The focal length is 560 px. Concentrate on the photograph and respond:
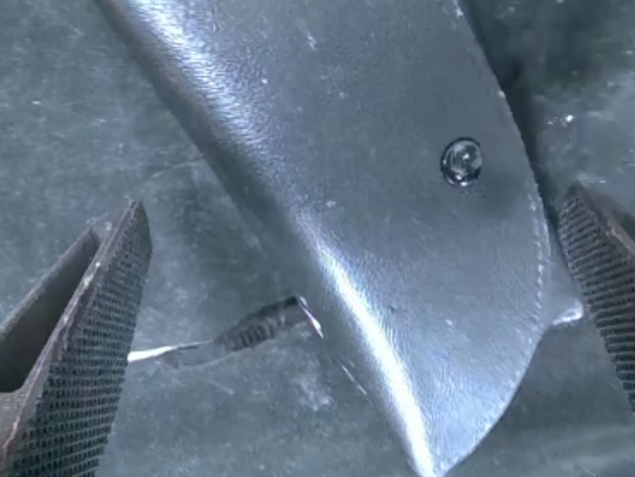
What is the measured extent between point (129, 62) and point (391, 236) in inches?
2.90

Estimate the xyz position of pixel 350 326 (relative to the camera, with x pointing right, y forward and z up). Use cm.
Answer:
(0.8, 13.1, -2.1)

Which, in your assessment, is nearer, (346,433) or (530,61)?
(530,61)

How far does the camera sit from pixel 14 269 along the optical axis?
0.503ft

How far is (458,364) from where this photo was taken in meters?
0.14

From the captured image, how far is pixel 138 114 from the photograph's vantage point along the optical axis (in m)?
0.14

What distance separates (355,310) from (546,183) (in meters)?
0.07

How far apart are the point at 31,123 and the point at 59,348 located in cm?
7.6

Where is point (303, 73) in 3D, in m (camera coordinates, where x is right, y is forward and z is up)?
(-0.003, 0.101, 0.030)

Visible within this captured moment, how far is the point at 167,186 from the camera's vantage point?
14.6 centimetres

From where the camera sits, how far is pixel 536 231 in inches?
5.34

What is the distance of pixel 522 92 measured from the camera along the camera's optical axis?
0.475ft

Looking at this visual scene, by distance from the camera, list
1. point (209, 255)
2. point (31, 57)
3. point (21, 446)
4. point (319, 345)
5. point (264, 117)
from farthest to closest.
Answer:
1. point (319, 345)
2. point (209, 255)
3. point (31, 57)
4. point (264, 117)
5. point (21, 446)

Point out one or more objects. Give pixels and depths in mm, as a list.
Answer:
- black half-round soft case (355,164): 110 mm

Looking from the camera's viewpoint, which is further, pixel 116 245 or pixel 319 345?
pixel 319 345

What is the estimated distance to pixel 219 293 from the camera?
16.5 cm

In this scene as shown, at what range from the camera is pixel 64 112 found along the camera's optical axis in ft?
0.44

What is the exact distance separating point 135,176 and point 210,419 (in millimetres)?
90
